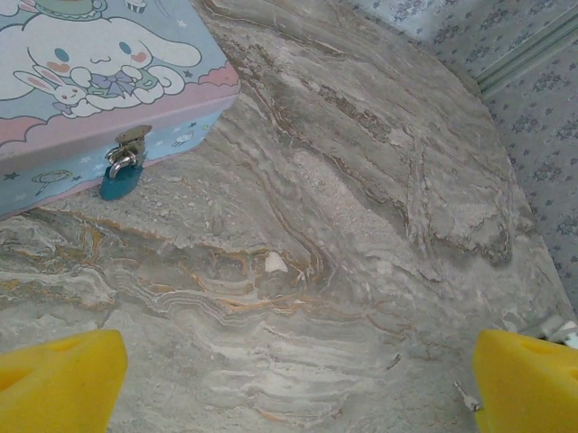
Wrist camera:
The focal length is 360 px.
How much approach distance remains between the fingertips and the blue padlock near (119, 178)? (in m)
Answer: 0.142
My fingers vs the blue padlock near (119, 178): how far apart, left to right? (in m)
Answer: left 0.113
